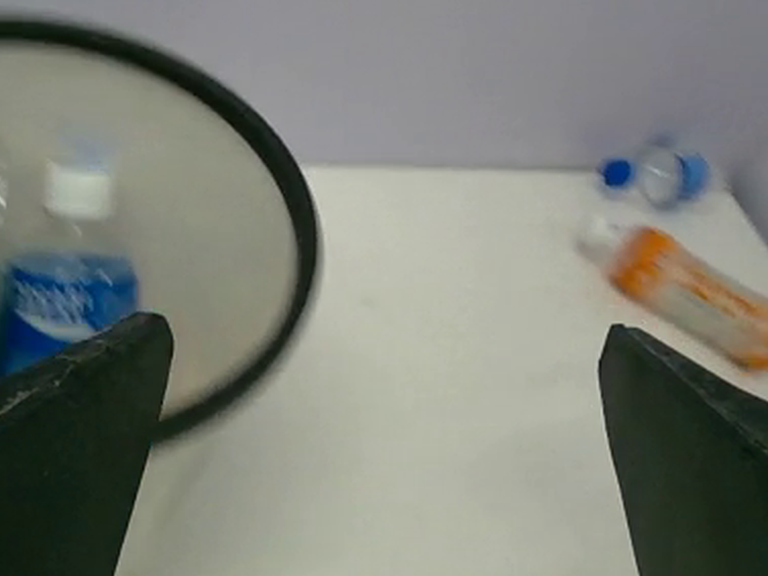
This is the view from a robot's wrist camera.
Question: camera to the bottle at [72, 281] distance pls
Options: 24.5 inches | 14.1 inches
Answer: 14.1 inches

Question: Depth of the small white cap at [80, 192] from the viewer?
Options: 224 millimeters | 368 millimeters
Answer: 368 millimeters

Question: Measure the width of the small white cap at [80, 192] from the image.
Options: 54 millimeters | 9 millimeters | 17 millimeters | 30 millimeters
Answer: 30 millimeters

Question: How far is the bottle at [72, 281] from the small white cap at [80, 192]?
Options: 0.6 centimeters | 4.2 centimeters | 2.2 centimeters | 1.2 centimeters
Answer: 4.2 centimeters

